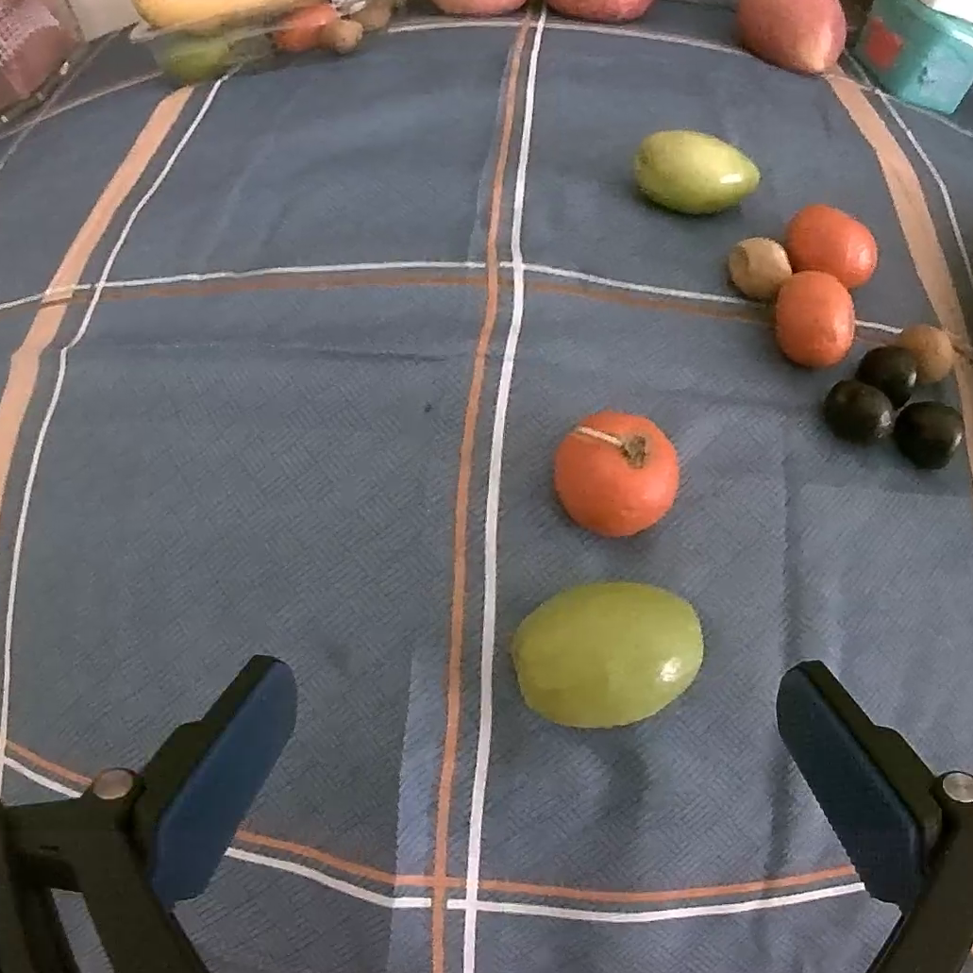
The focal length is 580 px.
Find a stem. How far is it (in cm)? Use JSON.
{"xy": [634, 451], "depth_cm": 16.0}
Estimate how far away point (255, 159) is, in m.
0.24
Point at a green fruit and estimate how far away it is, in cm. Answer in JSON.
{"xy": [608, 653], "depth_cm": 14.0}
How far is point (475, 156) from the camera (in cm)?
23.5
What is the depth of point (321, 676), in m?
0.16
